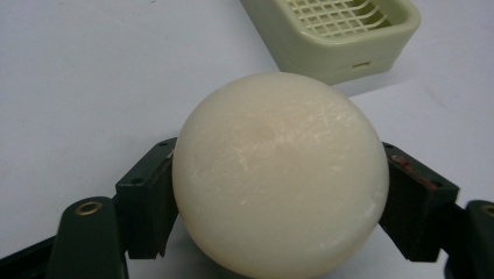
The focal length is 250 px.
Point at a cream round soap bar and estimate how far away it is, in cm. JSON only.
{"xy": [280, 165], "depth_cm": 6.9}
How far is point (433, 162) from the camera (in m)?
0.141
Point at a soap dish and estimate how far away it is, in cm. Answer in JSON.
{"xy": [337, 40], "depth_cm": 13.5}
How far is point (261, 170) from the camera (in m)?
0.069
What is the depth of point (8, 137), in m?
0.127
